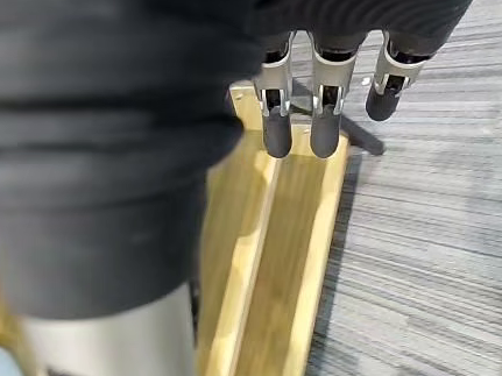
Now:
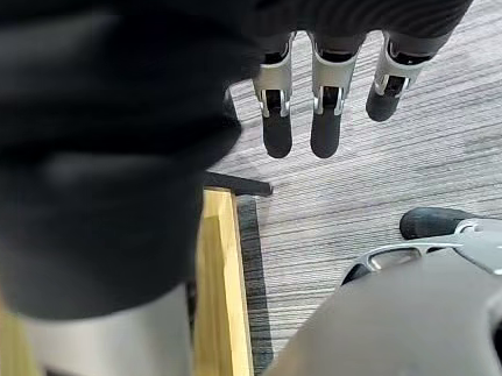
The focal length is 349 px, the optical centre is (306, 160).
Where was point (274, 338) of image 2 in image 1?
[339, 291]
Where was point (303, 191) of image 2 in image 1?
[417, 162]
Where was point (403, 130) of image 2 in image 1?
out of view
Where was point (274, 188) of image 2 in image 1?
[387, 149]
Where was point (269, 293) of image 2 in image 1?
[347, 249]
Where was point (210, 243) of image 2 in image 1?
[310, 182]
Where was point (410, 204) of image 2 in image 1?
out of view
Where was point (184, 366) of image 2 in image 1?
on the gripper
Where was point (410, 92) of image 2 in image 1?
out of view
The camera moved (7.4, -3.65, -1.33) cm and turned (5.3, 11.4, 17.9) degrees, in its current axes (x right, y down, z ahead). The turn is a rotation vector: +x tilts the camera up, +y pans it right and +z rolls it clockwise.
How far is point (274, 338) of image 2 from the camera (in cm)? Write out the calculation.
Same point in image 1: (339, 291)
Lens distortion: small
With the camera's turn undone = (339, 291) rotated by (-5.3, -11.4, -17.9) degrees = (315, 321)
Parallax in x = 315 - 274 = 41 px
Pixels from centre = 315 - 306 = 9 px
Depth = (focal length * move right - pixels from centre * move ahead) / parallax = (349 * 7.4 - 9 * (-1.33)) / 41 = (2582.6 - (-11.97)) / 41 = 2594.57 / 41 = 63.3 cm
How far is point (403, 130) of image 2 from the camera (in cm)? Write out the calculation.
Same point in image 1: out of view, so can't triangulate
Estimated depth ≈ 56.4 cm
